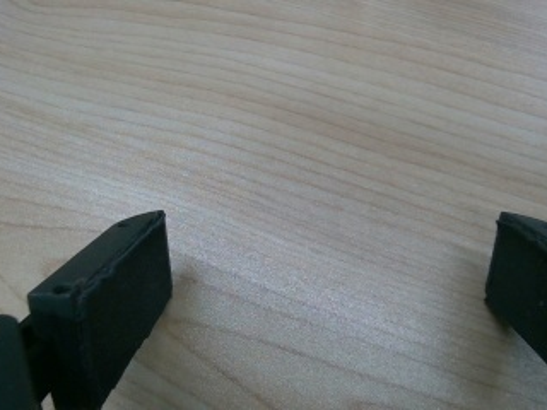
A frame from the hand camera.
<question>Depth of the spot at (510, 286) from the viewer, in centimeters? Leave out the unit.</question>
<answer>7.7</answer>
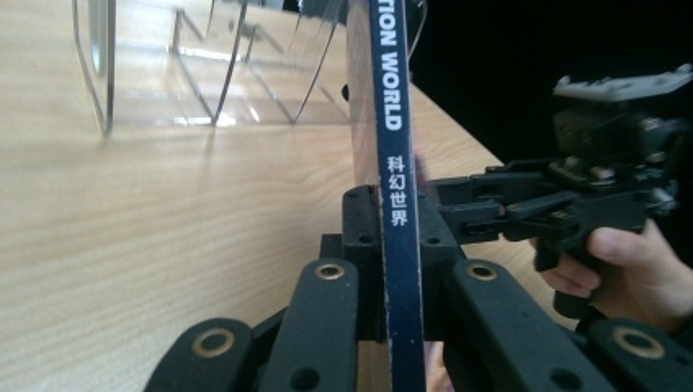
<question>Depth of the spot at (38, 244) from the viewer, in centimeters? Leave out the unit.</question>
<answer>17.5</answer>
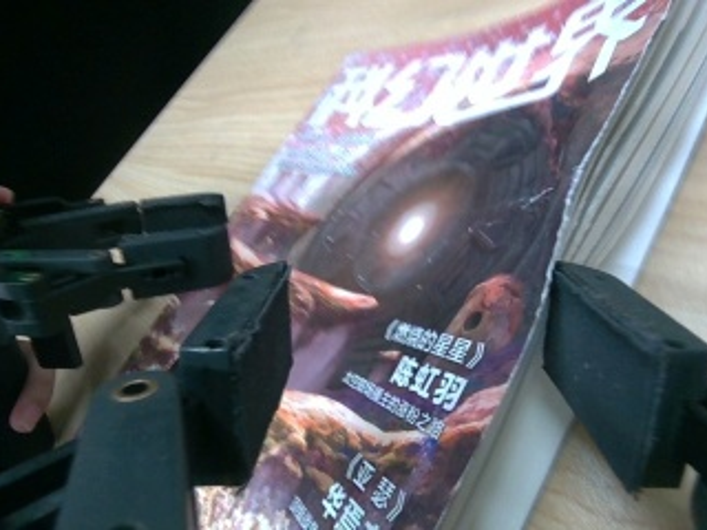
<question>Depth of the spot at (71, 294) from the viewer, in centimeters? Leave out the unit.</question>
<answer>17.0</answer>
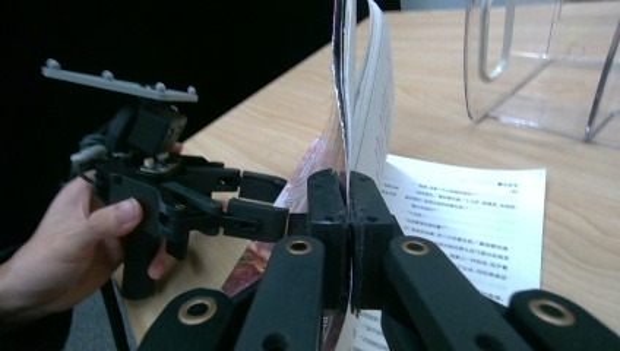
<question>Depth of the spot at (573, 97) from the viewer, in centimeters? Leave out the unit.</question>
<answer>27.5</answer>
